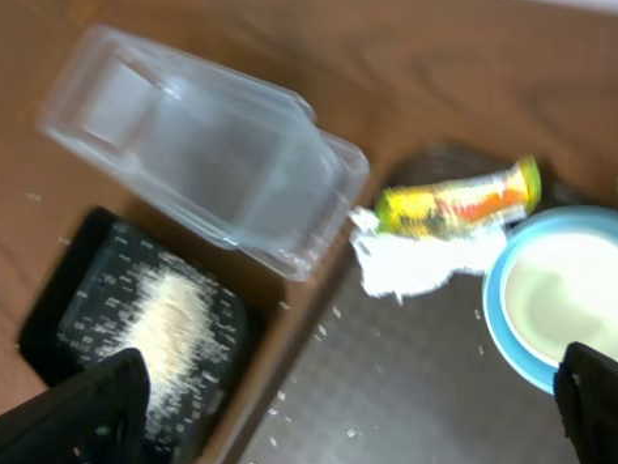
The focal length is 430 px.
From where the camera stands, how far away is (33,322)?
512 mm

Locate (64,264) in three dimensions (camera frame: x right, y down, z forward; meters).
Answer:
(-0.280, 0.038, 0.512)

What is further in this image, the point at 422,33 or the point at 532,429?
the point at 422,33

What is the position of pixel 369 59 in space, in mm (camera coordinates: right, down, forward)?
(64, -182, 442)

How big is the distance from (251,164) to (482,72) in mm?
250

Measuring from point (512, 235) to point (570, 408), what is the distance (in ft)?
0.712

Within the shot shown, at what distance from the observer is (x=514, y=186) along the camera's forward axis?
12.40 inches

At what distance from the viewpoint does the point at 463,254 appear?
31.6 cm

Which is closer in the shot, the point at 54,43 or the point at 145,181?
the point at 145,181

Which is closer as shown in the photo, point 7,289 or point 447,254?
point 447,254

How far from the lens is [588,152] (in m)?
0.319

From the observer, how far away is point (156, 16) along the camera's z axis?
640 mm

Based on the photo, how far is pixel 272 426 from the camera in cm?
37.6

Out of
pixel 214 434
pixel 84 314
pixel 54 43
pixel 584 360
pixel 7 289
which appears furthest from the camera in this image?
pixel 54 43

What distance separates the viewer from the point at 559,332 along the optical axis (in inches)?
10.88

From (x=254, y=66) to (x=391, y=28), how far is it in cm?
17.2

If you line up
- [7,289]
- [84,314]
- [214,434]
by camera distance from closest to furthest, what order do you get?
[214,434] → [84,314] → [7,289]

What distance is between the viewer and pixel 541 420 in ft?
0.932

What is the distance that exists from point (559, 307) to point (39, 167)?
69.6cm

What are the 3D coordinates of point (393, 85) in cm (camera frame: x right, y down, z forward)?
(8.6, -14.7, 41.9)

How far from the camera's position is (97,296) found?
1.704 ft

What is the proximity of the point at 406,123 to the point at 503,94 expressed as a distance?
0.090 metres

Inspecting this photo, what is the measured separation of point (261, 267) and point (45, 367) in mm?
281
